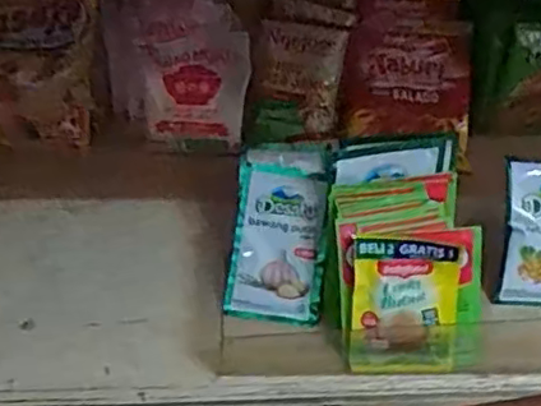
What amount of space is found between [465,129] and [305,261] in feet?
0.753

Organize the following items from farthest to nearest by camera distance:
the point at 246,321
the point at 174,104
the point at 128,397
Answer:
1. the point at 174,104
2. the point at 246,321
3. the point at 128,397

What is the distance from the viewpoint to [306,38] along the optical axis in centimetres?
64.7

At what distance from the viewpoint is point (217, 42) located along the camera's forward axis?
0.594m

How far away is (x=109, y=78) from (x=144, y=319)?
0.805 ft

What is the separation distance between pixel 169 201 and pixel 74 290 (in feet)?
0.382

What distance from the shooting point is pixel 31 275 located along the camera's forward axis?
1.716 feet

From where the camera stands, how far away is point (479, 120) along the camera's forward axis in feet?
2.202

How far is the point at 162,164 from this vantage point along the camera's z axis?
639 millimetres

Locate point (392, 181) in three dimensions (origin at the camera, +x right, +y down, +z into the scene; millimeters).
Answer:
(82, -14, 485)

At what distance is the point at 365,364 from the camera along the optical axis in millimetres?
477

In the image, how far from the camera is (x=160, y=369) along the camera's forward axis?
0.476 m

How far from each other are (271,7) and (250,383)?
35.2 cm

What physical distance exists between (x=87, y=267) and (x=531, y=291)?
1.063 feet

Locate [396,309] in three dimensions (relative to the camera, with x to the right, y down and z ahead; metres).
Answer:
(0.082, 0.069, 0.472)

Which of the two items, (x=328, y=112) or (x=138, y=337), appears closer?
(x=138, y=337)

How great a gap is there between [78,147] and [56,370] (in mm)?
234

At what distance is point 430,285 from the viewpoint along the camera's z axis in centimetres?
47.0

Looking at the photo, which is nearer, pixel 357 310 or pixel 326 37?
pixel 357 310

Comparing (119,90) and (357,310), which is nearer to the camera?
(357,310)

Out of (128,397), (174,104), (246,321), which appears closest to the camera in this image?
(128,397)

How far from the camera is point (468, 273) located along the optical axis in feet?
1.569

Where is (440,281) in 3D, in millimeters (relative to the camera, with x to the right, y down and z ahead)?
(111, 51, 470)
